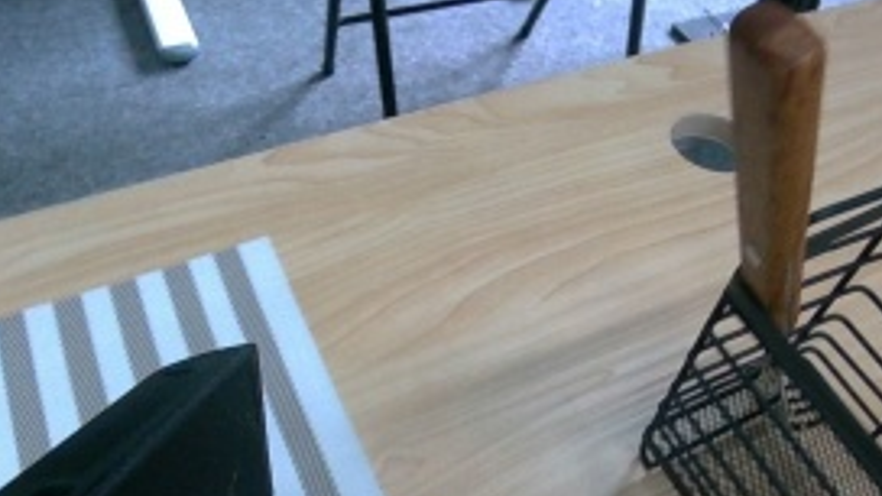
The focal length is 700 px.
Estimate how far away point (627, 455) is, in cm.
28.7
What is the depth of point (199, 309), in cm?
30.3
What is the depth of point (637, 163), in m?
0.384
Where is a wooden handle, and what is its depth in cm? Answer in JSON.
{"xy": [776, 56], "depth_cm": 10.8}
